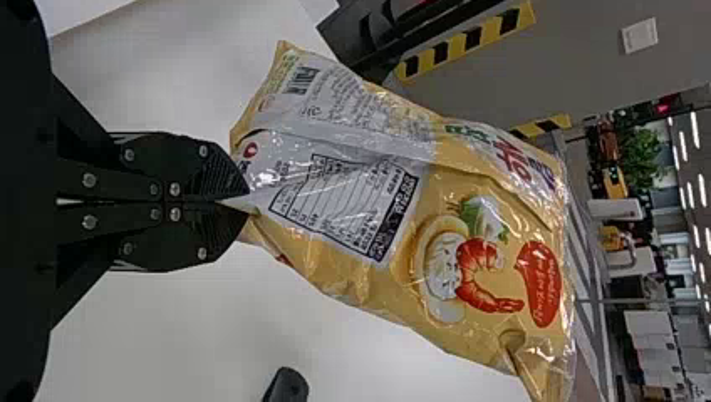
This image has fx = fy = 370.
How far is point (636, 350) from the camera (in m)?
8.737
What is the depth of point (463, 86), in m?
2.141
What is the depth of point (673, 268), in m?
8.190
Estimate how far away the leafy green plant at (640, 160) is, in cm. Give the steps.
Actual span: about 143.3 cm
Opposite edges: (636, 127), (645, 188)
Span in pixels = sqrt((645 - 636)^2 + (188 - 127)^2) = 62 px
Distance from the camera = focal length * actual span / span in pixels = 370 * 143.3 / 62 = 855.2 cm
